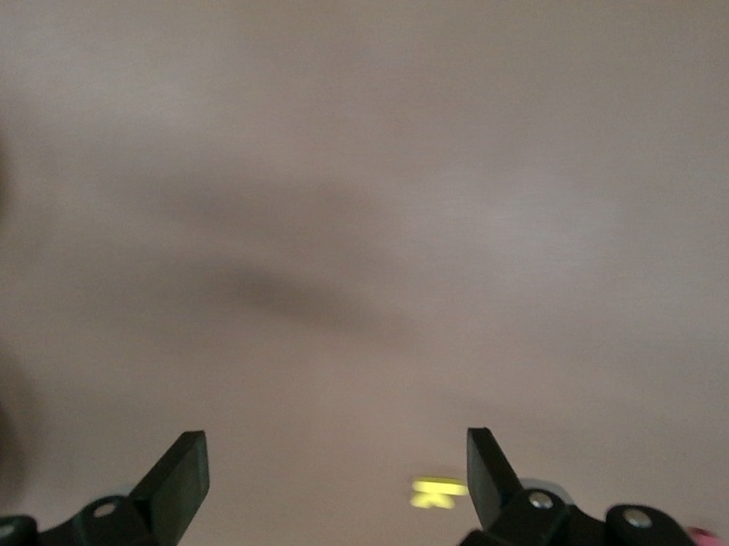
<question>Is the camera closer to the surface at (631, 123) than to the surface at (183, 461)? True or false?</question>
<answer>False</answer>
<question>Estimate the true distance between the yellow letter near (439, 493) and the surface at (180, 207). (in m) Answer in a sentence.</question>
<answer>The distance of the yellow letter near (439, 493) from the surface at (180, 207) is about 0.282 metres.</answer>
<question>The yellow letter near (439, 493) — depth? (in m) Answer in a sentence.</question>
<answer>Looking through the camera, the yellow letter near (439, 493) is about 0.332 metres away.</answer>
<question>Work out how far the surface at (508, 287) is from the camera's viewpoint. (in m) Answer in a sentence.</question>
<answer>Relative to the camera, the surface at (508, 287) sits at a depth of 0.308 metres.</answer>
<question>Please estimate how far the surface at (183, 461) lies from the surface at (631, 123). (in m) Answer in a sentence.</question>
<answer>The estimated distance from the surface at (631, 123) to the surface at (183, 461) is 0.320 metres.</answer>
